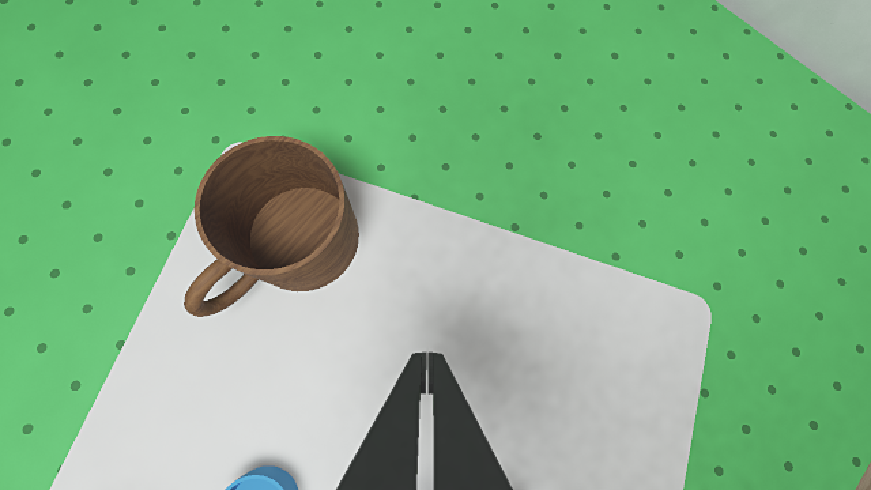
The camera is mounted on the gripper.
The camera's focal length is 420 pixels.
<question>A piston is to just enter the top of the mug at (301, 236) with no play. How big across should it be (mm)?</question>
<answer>78</answer>
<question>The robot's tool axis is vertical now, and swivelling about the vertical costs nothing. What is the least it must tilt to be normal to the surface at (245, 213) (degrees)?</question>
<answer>89</answer>
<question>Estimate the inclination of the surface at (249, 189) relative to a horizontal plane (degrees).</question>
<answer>89</answer>
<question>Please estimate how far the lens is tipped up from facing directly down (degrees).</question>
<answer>14</answer>
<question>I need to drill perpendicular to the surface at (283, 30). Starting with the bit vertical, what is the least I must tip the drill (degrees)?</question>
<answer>0</answer>
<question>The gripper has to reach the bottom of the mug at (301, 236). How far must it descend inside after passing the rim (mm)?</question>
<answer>74</answer>
